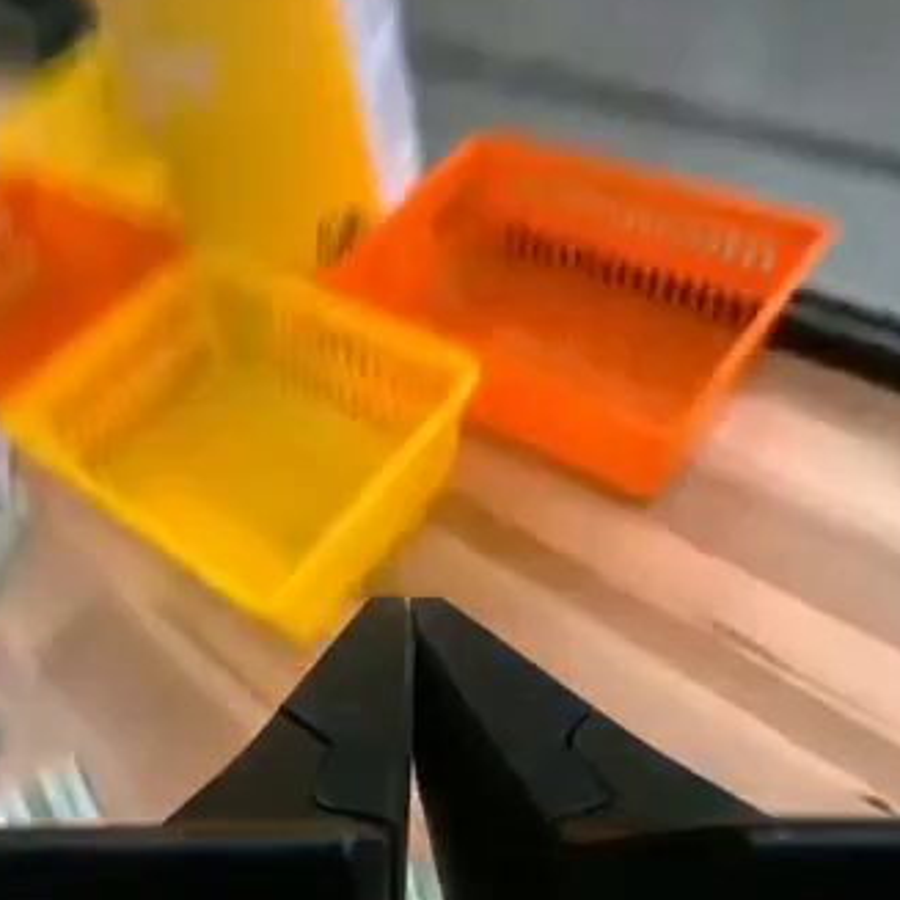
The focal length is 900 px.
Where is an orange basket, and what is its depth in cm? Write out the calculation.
Location: (612, 273)
Edge pixels: (474, 416), (640, 169)
Apparent size = sqrt((640 - 474)**2 + (416 - 169)**2) = 298 px
Actual size ~ 11.4 cm
Depth = focal length * actual size / apparent size = 900 * 11.4 / 298 = 34.4 cm
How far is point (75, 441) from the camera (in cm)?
36.4
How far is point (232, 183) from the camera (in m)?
0.34
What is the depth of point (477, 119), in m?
1.73
